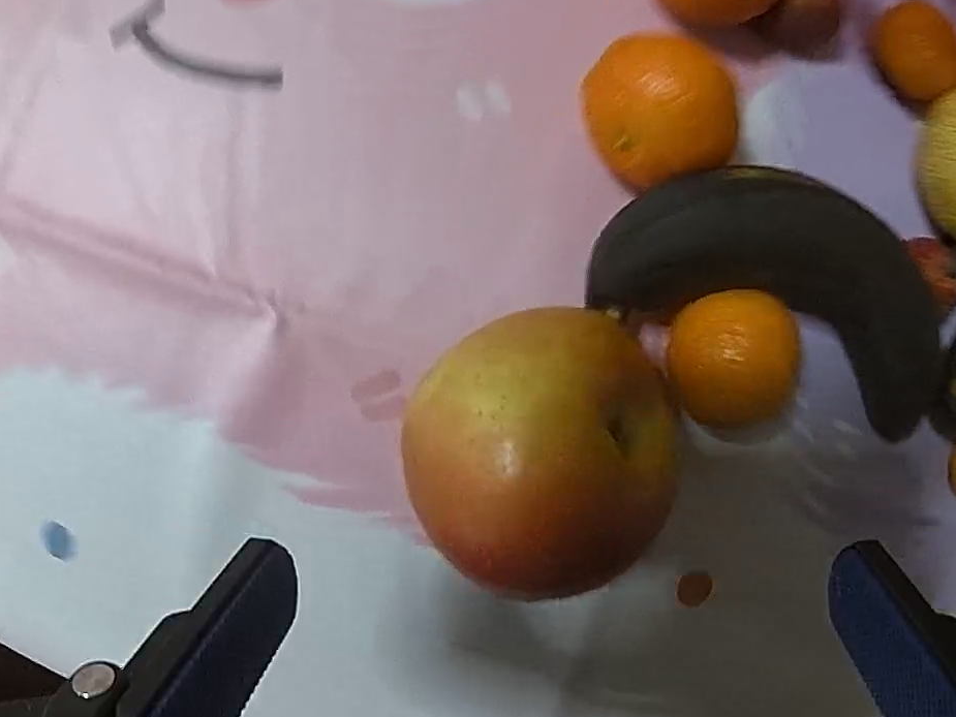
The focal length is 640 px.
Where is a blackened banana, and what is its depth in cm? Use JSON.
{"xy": [776, 266], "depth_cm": 16.0}
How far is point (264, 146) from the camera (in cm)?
16.3
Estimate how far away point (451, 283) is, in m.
0.176
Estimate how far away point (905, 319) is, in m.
0.172
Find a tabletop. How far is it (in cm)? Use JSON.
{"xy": [42, 244], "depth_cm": 14.9}
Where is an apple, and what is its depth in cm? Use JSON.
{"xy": [542, 448], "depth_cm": 12.1}
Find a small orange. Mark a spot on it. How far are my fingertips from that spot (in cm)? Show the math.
Where the fingertips would meet: at (554, 533), depth ≈ 13.1 cm
Small orange: at (734, 355), depth ≈ 15.3 cm
Forward = object depth − fingertip depth = 15.3 − 13.1 = 2.2 cm
Right of the fingertips ≈ 4.4 cm
Down from the fingertips ≈ -3.8 cm
Straight-line distance = √(forward² + right² + down²) = √(2.2² + 4.4² + (-3.8)²) = 6.2 cm
